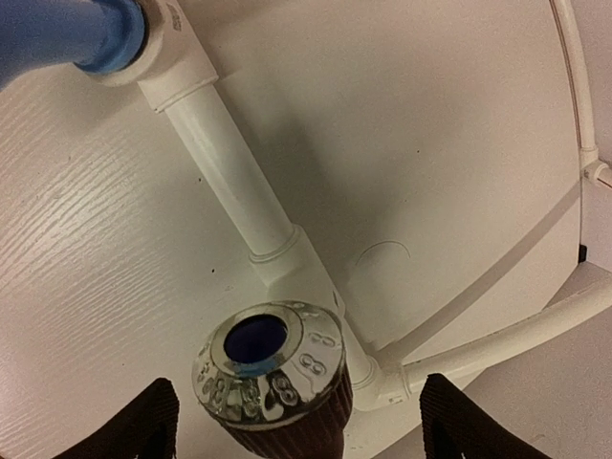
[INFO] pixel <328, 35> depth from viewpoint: 6.5 inches
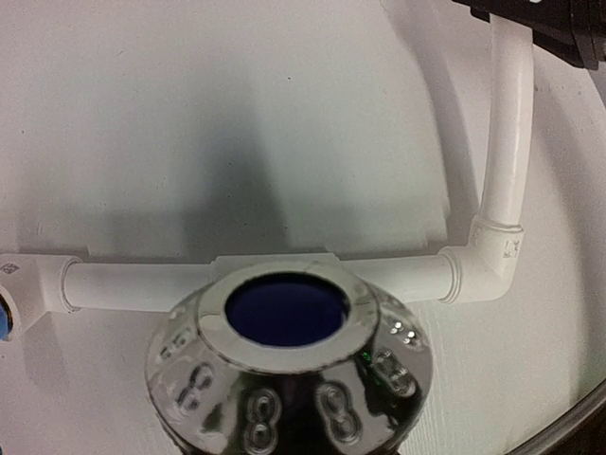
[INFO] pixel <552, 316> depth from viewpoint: 7.4 inches
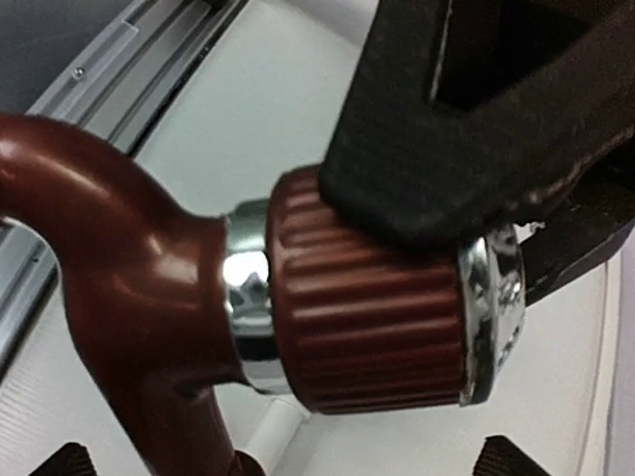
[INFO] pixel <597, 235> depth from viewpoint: 3.3 inches
